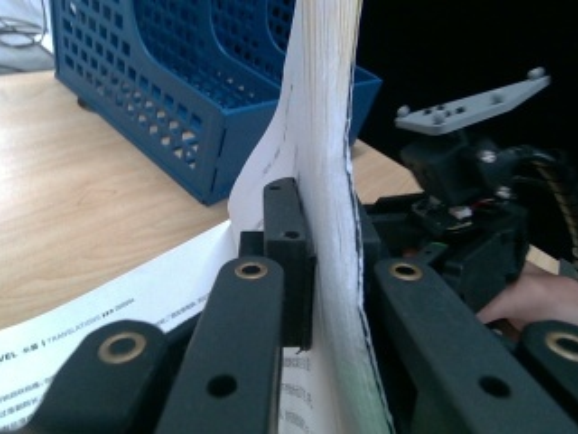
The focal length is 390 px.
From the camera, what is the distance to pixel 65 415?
4.6cm

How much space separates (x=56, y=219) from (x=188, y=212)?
9.6cm

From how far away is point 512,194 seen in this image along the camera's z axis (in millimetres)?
196

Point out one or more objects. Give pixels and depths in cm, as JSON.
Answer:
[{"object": "white printed sheet", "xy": [26, 373], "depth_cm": 19.5}]

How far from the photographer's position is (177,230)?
0.994ft

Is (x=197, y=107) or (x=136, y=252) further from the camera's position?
(x=197, y=107)

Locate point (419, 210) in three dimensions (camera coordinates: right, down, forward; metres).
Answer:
(0.077, -0.004, 0.231)

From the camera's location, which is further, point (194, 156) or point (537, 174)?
point (194, 156)

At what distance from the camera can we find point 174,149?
338mm

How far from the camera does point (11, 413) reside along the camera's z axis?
181 mm

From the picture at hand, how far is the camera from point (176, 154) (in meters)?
0.34

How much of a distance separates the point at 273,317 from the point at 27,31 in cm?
224.2

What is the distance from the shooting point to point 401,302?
0.07 m

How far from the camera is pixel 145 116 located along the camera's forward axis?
0.35m

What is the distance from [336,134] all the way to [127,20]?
1.004 feet

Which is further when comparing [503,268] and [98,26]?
[98,26]

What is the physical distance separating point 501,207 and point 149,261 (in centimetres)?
21.0

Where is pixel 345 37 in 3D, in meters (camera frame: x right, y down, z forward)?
(0.011, -0.034, 0.075)
